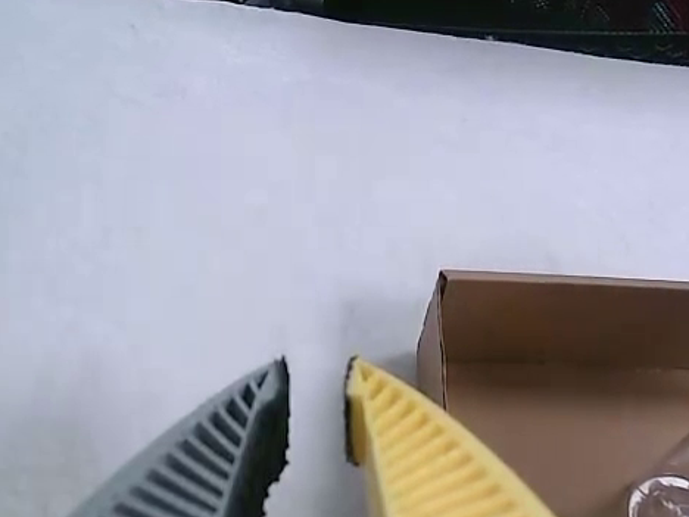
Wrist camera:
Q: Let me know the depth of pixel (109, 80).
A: 29.4 cm
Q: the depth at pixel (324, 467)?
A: 22.2 cm
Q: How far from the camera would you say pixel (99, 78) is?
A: 29.3 cm
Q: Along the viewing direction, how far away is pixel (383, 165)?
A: 29.3 cm
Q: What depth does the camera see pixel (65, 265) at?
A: 24.7 cm
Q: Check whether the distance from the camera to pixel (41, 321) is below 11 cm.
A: nope
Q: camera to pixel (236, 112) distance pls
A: 29.4 cm
